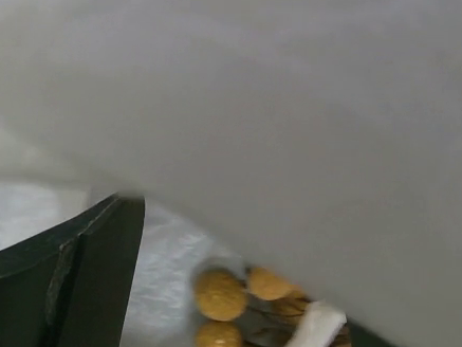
Is the yellow fruit at 221,297 less than 5 in from the gripper's fingertips? Reply YES or NO.
=> YES.
